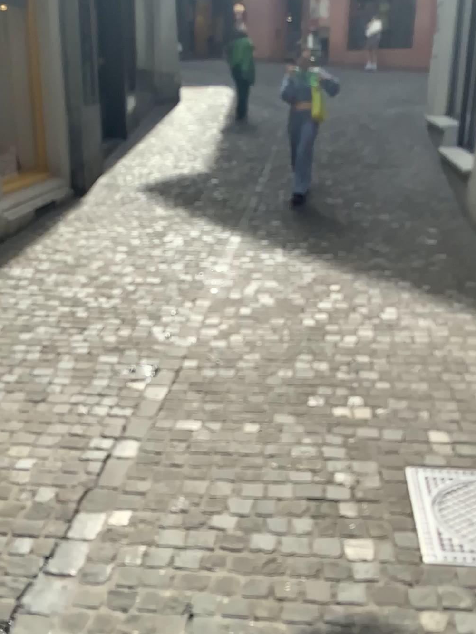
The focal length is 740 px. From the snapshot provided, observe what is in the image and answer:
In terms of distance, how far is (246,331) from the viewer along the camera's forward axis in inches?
176

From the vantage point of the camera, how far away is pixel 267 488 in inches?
111

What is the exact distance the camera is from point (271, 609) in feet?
7.20

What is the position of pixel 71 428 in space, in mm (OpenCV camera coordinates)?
(-736, 494, 3289)

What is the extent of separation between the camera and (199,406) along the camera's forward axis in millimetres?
3506

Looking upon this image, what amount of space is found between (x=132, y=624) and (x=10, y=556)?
0.54 meters

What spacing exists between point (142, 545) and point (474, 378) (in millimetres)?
2003

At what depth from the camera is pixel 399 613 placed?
2170 millimetres

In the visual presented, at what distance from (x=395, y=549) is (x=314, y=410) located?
107 cm

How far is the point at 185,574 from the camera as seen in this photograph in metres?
2.36

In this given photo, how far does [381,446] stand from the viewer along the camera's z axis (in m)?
3.13

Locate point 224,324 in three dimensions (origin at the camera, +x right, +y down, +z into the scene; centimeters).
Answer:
(-8, 5, 458)

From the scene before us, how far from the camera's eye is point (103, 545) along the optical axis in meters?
2.51

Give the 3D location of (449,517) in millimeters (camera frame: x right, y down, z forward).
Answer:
(752, 713, 2628)

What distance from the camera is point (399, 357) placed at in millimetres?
4028
